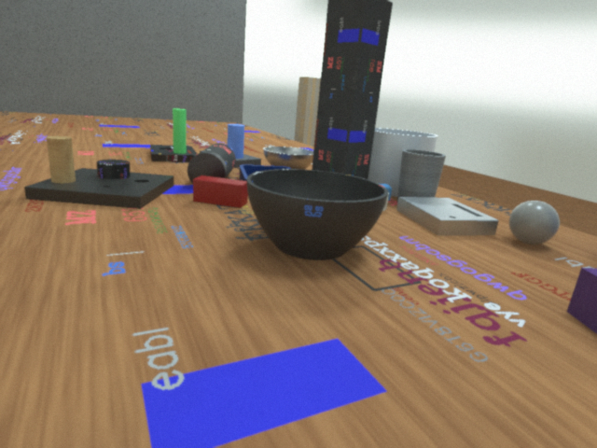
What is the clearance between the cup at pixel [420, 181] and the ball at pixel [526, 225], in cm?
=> roughly 10.2 centimeters
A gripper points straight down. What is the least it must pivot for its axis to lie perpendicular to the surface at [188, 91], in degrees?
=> roughly 90°
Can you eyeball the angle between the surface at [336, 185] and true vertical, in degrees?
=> roughly 12°
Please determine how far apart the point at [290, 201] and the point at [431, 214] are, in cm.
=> roughly 19.5 centimeters
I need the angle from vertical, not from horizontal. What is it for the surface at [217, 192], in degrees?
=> roughly 0°
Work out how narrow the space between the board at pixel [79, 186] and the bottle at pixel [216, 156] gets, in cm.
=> roughly 2.0 centimeters
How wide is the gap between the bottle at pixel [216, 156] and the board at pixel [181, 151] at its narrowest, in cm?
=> roughly 5.5 centimeters
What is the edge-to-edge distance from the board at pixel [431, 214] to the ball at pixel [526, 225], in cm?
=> roughly 0.9 centimeters
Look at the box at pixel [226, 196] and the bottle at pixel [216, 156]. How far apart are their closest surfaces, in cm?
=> roughly 3.3 centimeters
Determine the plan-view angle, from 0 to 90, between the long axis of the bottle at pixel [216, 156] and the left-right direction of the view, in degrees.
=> roughly 89°
